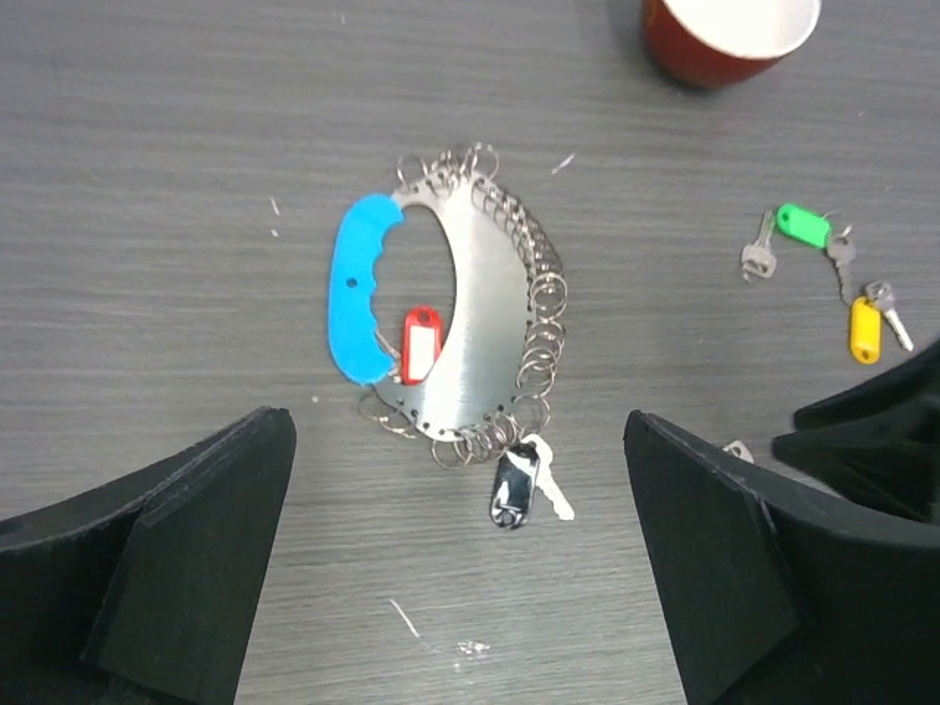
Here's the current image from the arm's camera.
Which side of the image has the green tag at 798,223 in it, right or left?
right

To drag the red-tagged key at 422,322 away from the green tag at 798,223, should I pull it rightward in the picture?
no

